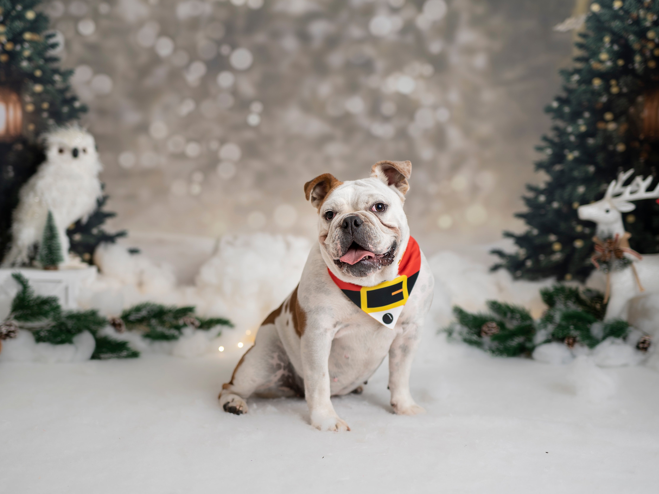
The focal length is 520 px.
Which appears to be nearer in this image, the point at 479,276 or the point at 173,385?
the point at 173,385

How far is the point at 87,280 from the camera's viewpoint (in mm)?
3571

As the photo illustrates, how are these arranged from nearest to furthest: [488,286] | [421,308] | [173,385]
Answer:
[421,308] < [173,385] < [488,286]

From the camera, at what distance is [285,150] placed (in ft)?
13.5

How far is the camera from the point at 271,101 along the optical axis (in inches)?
162

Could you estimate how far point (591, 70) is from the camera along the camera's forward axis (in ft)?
11.3

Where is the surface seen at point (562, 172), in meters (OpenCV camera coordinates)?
(1.59, -0.51, 3.56)

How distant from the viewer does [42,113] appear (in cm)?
363

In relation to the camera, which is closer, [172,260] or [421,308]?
[421,308]

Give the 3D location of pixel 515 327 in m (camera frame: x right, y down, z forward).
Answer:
(1.09, 0.47, 3.05)

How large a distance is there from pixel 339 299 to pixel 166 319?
1.79m

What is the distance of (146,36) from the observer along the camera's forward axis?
4.03m

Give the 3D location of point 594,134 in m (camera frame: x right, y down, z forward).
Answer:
(1.77, -0.76, 3.48)

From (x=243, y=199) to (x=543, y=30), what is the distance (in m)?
2.66

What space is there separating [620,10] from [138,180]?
3523mm

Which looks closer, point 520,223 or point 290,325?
point 290,325

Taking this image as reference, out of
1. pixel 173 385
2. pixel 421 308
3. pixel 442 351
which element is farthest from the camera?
pixel 442 351

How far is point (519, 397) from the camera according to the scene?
2.32 metres

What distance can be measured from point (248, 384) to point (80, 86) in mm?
2929

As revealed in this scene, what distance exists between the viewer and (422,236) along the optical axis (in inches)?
164

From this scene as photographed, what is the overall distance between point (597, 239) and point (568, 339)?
0.59 m

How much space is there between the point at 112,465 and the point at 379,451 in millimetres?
830

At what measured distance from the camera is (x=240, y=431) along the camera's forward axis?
1877mm
